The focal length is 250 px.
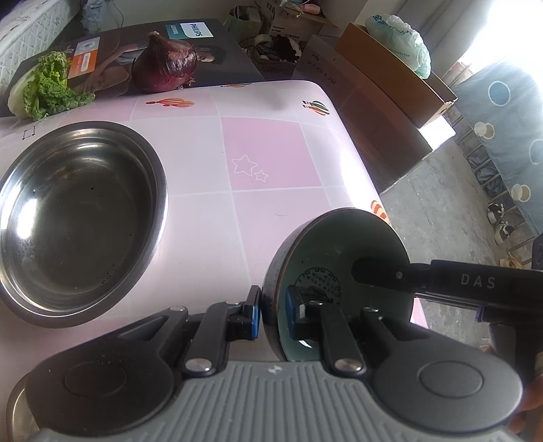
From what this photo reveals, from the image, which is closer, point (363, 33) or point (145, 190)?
point (145, 190)

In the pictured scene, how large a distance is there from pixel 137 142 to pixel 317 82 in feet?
2.601

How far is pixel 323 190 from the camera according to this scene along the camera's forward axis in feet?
0.904

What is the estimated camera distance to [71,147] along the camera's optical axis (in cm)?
15.5

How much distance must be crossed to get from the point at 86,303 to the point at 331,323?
150 mm

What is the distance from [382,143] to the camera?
0.702 meters

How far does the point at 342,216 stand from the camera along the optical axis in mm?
166

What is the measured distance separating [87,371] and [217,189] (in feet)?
0.662

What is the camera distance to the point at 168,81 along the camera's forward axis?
0.279 meters

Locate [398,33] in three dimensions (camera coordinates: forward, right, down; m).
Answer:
(0.530, 0.388, -0.617)

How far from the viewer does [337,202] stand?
0.905 ft

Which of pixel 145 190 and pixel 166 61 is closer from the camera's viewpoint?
pixel 145 190

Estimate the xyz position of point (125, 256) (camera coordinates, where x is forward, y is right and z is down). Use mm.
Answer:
(174, -116, 19)

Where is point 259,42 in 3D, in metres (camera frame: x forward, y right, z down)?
(1.043, -0.077, -0.983)

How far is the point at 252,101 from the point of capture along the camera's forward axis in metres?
0.303

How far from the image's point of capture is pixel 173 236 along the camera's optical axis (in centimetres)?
20.2

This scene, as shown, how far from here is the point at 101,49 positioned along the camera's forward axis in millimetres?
321

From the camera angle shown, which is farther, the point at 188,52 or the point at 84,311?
the point at 188,52

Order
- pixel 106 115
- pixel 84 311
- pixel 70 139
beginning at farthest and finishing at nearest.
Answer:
pixel 106 115
pixel 70 139
pixel 84 311

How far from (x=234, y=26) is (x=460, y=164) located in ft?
6.029

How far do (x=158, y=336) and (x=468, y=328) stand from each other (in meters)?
1.398

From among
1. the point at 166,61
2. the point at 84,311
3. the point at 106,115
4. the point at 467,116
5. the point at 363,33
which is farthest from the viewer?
the point at 467,116

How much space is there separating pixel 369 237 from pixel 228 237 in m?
0.117
